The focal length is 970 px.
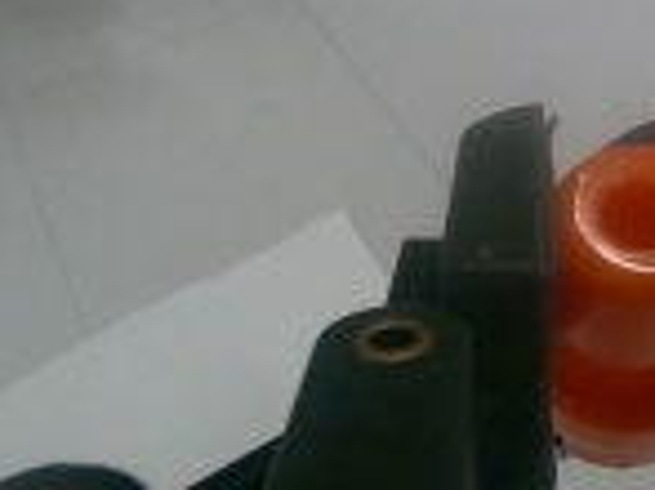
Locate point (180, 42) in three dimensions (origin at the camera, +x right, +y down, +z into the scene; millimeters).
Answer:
(-44, -63, 313)

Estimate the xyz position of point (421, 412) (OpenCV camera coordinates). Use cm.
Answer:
(0.6, 1.1, 6.4)

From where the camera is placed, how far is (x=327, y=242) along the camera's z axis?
24.6 centimetres

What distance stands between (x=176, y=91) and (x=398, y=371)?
241mm

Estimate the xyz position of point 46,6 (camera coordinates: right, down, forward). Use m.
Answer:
(-0.090, -0.079, 0.339)

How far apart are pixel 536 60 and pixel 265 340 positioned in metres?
0.114

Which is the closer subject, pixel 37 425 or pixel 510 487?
pixel 510 487

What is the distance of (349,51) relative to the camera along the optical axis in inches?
11.59

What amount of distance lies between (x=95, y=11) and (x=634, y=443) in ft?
0.908

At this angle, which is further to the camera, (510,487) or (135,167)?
(135,167)

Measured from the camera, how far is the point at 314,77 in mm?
290

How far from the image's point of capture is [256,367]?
227mm

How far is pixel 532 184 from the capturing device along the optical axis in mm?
85

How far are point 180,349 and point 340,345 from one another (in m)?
0.167

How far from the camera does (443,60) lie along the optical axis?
0.284 metres

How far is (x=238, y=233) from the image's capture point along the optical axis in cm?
25.5

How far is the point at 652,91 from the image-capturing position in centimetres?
25.8

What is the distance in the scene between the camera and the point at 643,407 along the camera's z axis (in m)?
0.093

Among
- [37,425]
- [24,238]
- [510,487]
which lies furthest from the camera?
[24,238]

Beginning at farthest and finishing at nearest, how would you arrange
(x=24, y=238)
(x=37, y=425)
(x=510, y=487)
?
(x=24, y=238) > (x=37, y=425) > (x=510, y=487)

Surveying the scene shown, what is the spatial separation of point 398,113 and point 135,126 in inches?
2.94
